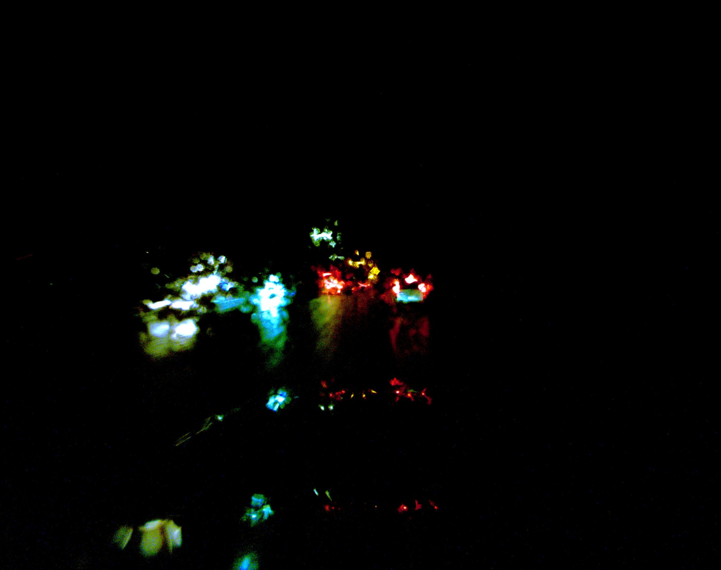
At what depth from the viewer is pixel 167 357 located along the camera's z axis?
238 inches

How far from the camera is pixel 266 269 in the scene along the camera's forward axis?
21134 millimetres

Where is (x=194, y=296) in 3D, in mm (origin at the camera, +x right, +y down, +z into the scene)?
(-9332, 708, 14747)

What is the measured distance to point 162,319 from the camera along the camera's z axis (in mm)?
13802

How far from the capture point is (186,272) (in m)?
21.9

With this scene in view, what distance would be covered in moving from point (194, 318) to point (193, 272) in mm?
9345

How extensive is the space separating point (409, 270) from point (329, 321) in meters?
5.64

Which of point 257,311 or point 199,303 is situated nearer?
point 199,303

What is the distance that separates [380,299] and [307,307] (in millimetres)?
9433

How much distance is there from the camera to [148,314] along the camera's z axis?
15031mm

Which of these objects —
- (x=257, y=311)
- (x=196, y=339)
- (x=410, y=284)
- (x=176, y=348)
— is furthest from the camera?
(x=257, y=311)

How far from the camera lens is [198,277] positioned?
865 inches

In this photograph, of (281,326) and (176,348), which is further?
(281,326)

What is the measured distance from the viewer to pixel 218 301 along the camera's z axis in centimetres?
1672

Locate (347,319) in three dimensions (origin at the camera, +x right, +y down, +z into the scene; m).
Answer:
(-0.79, 1.53, 11.49)

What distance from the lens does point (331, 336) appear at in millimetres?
7755

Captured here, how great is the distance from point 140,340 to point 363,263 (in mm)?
57622

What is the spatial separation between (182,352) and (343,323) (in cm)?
521

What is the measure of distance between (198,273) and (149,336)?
49.7ft

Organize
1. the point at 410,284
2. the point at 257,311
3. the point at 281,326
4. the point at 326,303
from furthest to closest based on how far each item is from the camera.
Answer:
1. the point at 326,303
2. the point at 281,326
3. the point at 257,311
4. the point at 410,284

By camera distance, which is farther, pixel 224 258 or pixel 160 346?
pixel 224 258

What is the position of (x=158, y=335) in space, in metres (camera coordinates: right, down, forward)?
(-6.34, 1.57, 8.26)

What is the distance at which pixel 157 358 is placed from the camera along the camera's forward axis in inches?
233
